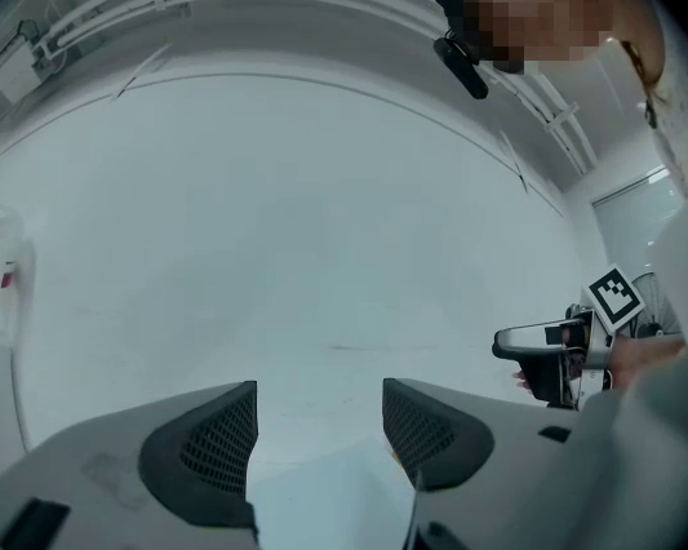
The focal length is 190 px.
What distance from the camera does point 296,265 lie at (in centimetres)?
46.7

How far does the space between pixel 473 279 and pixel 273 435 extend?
77.4cm

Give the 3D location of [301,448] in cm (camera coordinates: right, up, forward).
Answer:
(-9.2, -41.8, 35.9)

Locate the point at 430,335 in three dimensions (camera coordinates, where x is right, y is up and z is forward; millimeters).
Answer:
(254, -171, 534)

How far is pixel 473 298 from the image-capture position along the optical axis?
619 mm

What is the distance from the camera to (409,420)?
0.067 meters

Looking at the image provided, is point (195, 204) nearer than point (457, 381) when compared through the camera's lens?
Yes

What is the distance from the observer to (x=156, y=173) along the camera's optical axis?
1.317ft

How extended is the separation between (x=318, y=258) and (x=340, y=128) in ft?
1.744

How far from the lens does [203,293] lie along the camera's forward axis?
38.3 cm

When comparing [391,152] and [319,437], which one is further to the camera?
[391,152]

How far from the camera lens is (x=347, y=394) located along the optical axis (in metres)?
0.427

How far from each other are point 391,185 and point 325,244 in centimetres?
33.1

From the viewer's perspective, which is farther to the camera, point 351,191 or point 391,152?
point 391,152

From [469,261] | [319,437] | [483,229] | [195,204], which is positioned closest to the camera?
[319,437]

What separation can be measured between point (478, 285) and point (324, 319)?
56.7 centimetres

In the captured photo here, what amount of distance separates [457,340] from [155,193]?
1.017m

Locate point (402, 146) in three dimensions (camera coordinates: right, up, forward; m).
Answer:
(0.242, 0.517, 0.707)

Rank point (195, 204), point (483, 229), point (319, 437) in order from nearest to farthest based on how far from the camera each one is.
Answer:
point (319, 437)
point (195, 204)
point (483, 229)

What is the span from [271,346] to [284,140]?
2.070 feet

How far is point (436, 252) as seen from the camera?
0.613 meters

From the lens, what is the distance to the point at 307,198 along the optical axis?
1.716 ft

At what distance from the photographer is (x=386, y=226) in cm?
57.6
